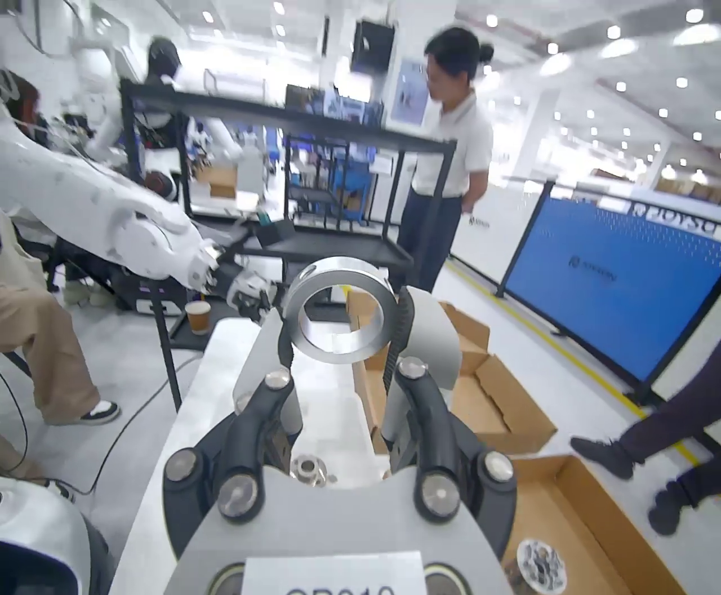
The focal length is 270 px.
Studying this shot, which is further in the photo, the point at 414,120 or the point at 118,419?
the point at 414,120

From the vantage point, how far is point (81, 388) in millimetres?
840

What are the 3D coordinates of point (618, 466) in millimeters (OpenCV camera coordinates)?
(1073, 705, 1014)

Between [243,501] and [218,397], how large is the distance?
44.7cm

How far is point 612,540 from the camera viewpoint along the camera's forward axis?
31.3 centimetres

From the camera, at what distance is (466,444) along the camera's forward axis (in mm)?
77

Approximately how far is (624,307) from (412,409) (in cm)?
215.8

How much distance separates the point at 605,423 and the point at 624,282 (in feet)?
2.85

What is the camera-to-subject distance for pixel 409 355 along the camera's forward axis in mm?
89

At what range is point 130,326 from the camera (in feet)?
4.30

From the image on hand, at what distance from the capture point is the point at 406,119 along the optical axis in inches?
85.45

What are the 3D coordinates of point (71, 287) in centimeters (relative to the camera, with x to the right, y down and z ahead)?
(-146.3, -2.9, 131.2)

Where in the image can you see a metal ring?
(345, 272)

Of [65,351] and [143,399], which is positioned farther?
[143,399]

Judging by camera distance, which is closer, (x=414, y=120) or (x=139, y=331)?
(x=139, y=331)

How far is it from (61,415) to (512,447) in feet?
4.18

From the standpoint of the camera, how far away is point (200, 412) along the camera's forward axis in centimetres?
40.5

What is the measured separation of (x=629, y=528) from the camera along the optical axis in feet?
0.98
